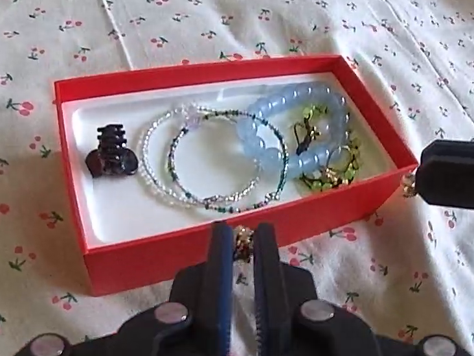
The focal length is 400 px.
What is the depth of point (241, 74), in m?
0.232
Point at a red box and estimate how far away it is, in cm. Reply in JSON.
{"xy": [119, 266], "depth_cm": 15.4}
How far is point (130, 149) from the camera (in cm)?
19.3
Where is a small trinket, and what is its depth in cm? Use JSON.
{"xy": [115, 161], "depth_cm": 17.1}
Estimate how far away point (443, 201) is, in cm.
12.8
